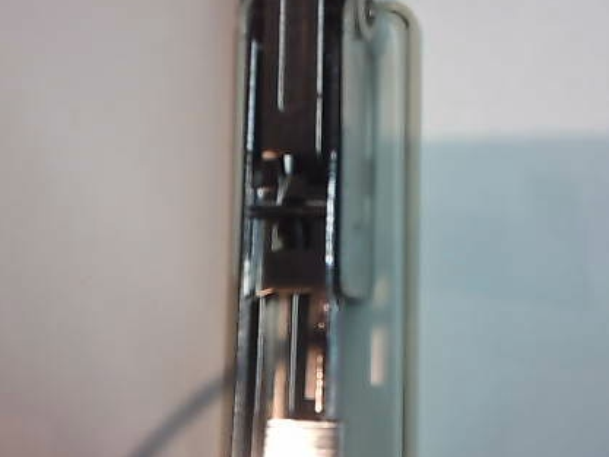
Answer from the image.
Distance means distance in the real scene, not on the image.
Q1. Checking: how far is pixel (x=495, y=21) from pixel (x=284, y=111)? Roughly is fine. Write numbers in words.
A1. five centimetres

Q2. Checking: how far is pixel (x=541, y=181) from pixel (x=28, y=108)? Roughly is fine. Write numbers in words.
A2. eleven centimetres

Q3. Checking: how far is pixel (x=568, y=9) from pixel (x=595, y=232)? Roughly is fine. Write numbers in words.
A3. four centimetres

